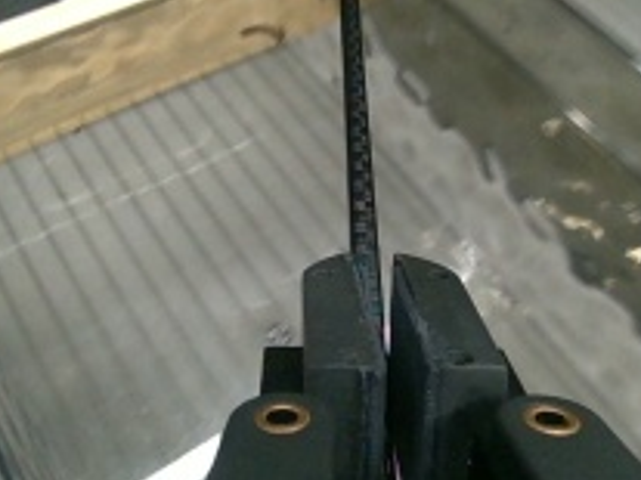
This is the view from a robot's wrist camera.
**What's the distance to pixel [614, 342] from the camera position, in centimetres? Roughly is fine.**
22 cm.

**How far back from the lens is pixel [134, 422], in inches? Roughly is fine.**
8 in.

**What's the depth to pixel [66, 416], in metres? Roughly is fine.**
0.20 m.

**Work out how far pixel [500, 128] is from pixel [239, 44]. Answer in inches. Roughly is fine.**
5 in.

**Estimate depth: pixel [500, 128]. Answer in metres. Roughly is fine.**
0.22 m.

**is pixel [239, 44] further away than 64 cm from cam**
No.

